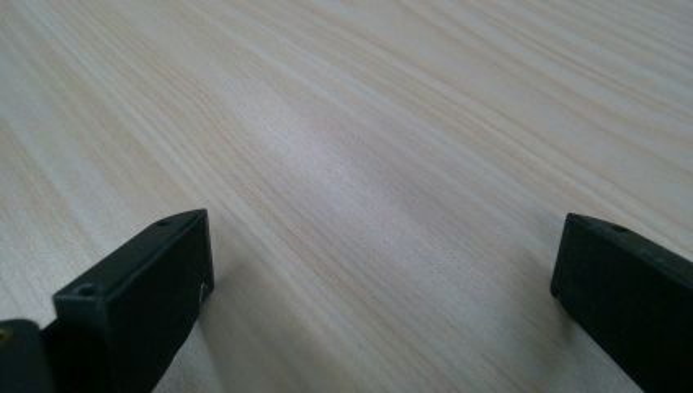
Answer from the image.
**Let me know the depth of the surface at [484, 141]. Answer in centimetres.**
11.9

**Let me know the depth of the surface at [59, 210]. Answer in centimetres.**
10.8

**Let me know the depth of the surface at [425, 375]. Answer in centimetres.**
8.7

